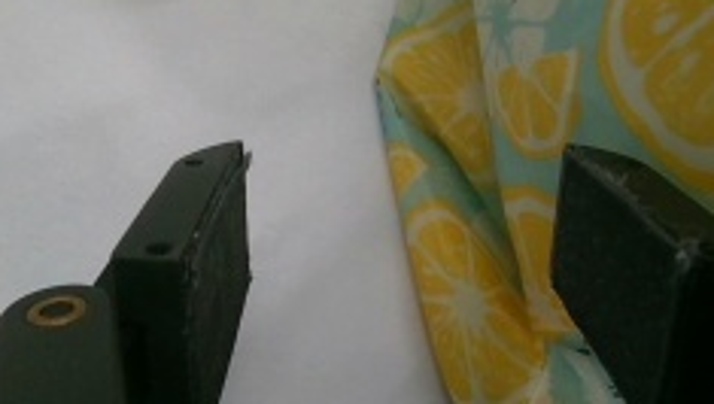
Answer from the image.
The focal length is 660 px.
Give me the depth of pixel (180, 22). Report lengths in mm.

158

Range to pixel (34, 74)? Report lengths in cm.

14.0

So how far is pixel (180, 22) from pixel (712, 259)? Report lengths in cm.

12.9

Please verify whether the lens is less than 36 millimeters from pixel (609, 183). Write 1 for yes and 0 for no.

0

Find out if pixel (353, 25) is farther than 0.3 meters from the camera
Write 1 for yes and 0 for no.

0

